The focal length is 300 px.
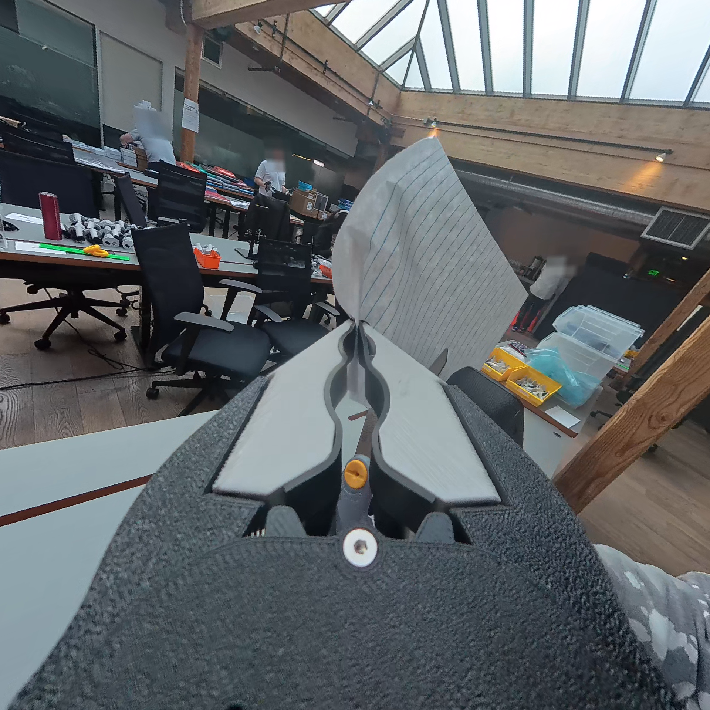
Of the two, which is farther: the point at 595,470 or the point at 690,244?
the point at 690,244

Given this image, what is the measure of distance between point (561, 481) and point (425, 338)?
2.147 metres

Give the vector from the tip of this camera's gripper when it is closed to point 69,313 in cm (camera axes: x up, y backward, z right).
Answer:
(25.9, -180.8, -187.8)

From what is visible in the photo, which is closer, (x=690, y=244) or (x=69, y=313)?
(x=69, y=313)

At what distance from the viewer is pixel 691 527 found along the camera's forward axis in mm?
2442

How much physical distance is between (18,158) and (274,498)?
109.95 inches

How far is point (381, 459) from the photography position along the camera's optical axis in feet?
0.234

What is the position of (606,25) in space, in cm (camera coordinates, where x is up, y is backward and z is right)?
(471.6, -426.1, 359.4)

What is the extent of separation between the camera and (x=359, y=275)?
13.8 centimetres

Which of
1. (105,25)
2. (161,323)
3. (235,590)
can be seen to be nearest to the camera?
(235,590)

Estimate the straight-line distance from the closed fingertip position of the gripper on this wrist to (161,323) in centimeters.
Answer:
149.1

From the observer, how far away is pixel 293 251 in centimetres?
208.7

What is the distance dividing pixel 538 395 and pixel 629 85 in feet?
20.674

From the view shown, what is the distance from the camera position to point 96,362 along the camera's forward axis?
1878 millimetres

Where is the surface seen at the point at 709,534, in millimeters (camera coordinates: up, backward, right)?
(-1476, -2449, 2911)

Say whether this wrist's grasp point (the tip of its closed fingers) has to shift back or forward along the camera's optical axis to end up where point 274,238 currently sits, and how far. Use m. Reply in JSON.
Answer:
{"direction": "forward", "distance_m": 4.040}

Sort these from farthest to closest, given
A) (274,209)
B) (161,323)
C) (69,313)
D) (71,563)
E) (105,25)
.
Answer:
1. (105,25)
2. (274,209)
3. (69,313)
4. (161,323)
5. (71,563)

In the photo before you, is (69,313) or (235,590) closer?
(235,590)

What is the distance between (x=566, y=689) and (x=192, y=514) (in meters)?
0.065

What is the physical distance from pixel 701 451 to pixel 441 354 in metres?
6.201

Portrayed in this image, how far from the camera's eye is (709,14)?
359.8 centimetres

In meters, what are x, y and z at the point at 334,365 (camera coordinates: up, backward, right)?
(-0.004, -0.103, -0.007)

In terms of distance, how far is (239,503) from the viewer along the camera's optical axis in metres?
0.062

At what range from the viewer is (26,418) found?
142.7cm

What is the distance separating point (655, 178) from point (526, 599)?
714.4cm

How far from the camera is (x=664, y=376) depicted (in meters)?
1.425

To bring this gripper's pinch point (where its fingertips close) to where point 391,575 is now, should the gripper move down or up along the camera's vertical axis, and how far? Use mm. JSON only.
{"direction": "down", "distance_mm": 50}
